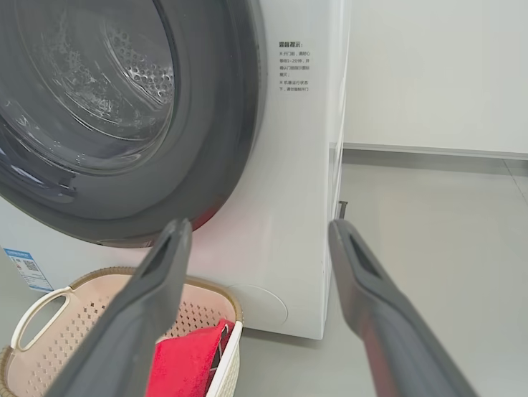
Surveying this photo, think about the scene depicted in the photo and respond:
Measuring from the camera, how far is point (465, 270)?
668 mm

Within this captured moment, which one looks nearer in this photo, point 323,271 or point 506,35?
point 323,271

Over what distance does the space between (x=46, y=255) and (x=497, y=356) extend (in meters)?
0.70

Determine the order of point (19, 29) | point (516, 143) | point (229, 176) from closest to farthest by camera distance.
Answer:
1. point (229, 176)
2. point (19, 29)
3. point (516, 143)

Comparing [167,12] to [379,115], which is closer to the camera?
[167,12]

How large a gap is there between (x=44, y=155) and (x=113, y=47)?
17.6 cm

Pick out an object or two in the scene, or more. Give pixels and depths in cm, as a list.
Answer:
- door [224, 118]: 30.7 cm

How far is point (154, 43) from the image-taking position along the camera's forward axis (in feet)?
1.16

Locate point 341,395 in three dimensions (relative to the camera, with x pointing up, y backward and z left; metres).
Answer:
(-0.266, -0.481, -0.103)

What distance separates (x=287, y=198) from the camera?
1.274 ft

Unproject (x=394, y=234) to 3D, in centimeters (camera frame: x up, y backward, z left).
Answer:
(-7.7, -75.9, -27.3)

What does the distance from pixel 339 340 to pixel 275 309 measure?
128mm

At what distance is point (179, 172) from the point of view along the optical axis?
359 millimetres

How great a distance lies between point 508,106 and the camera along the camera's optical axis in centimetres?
82.5

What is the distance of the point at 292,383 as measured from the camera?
49.7 cm

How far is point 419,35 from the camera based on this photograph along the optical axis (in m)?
0.78

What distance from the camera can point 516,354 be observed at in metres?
0.53

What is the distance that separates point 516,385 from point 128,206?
56.3cm
